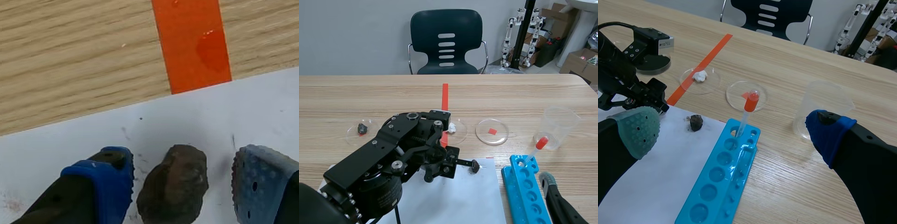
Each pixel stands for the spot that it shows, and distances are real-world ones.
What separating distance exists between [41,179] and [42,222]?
0.134 ft

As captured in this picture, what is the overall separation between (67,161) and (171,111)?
0.128 ft

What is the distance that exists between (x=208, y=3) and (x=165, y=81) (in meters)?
0.03

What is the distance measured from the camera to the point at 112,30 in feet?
0.38

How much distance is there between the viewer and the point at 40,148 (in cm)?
12.1

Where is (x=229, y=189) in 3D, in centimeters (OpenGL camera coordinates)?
(2.8, -2.7, -12.4)

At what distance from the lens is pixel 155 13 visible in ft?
0.38

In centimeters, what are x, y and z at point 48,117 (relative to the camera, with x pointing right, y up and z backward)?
(-3.3, -0.2, -12.0)

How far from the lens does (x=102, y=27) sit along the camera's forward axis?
0.12m

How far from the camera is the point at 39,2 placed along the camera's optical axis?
114mm

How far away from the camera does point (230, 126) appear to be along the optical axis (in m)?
0.12

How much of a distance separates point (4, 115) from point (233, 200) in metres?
0.08

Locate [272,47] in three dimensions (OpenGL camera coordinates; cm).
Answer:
(3.9, 2.0, -11.6)

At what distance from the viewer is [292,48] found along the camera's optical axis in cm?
11.6

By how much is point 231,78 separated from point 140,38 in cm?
3.2

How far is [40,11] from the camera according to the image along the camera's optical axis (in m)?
0.12

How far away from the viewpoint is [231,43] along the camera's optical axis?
116mm

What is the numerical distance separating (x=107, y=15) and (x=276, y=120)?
0.210 ft
